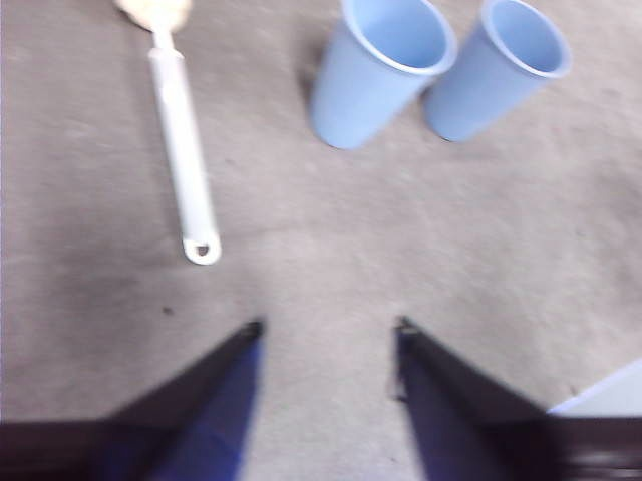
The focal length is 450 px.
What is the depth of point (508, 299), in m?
0.38
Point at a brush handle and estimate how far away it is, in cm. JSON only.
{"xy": [182, 140], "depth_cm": 31.1}
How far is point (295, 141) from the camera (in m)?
0.37
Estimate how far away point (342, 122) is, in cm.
35.3
